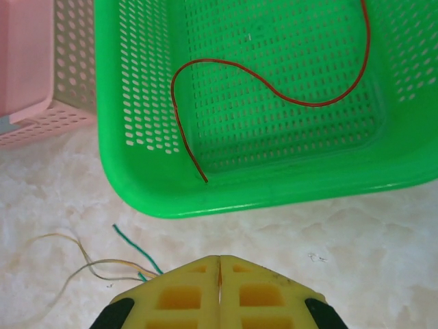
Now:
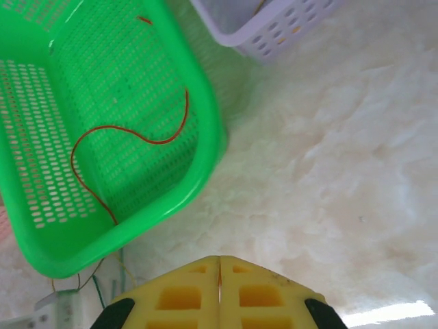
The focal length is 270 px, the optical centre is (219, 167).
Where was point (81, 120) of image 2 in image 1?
[190, 44]
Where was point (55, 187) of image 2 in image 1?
[149, 106]
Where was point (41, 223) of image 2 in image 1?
[131, 140]
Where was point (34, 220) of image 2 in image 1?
[126, 133]
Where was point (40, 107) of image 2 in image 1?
[153, 9]
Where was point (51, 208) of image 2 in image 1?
[142, 127]
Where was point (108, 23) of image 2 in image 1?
out of view
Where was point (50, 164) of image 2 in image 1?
[150, 76]
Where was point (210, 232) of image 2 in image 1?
[327, 225]
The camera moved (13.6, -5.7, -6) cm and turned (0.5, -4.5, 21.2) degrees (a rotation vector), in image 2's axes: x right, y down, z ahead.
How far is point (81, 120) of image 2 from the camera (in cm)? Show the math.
Match in image 1: (190, 44)
Lens distortion: small
Without the rotation = (190, 44) rotated by (-0.5, 4.5, -21.2) degrees = (170, 63)
Parallax in x = 170 - 81 = 89 px
Pixels from centre = 170 - 219 = -49 px
Depth = (focal length · move right - pixels from centre · move ahead) / parallax = (270 · 13.6 - (-49) · (-6)) / 89 = (3672 - 294) / 89 = 3378 / 89 = 38.0 cm
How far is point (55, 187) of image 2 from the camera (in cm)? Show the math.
Match in image 1: (149, 106)
Lens distortion: small
Without the rotation = (149, 106) rotated by (-0.5, 4.5, -21.2) degrees = (154, 135)
Parallax in x = 154 - 55 = 99 px
Pixels from centre = 154 - 219 = -65 px
Depth = (focal length · move right - pixels from centre · move ahead) / parallax = (270 · 13.6 - (-65) · (-6)) / 99 = (3672 - 390) / 99 = 3282 / 99 = 33.2 cm
